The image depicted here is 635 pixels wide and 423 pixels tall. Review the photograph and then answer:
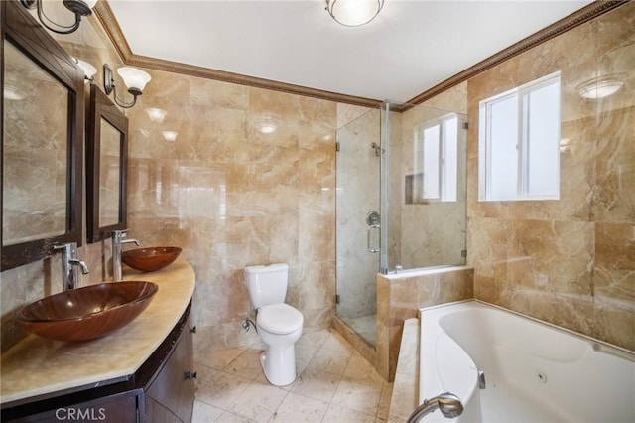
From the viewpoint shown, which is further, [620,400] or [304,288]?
[304,288]

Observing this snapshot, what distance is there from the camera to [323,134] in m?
2.70

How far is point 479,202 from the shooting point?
7.07 ft

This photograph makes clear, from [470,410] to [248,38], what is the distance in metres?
2.50

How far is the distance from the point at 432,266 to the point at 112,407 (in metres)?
2.17

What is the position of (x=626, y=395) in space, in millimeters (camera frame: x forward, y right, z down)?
(1277, 1531, 912)

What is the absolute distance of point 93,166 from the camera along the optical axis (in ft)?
4.43

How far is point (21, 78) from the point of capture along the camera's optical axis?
87 centimetres

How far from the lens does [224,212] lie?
232 centimetres

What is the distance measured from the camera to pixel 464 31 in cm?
171

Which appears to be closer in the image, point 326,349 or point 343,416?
point 343,416

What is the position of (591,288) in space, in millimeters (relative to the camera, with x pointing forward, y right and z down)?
(1501, 1597, 448)

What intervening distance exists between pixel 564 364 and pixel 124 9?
132 inches

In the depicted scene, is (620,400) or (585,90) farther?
(585,90)

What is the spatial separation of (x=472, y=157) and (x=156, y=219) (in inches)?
107

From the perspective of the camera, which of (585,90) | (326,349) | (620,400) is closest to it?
(620,400)

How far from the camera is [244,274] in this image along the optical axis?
2.36 metres

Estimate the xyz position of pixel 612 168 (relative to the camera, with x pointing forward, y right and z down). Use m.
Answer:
(1.42, 1.63, -0.24)

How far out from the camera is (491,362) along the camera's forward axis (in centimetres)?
182

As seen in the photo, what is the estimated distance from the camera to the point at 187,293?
4.32ft

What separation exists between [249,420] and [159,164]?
77.3 inches

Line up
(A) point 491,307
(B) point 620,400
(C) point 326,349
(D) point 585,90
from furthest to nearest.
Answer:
(C) point 326,349 > (A) point 491,307 > (D) point 585,90 > (B) point 620,400

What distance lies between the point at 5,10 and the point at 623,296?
2846 millimetres
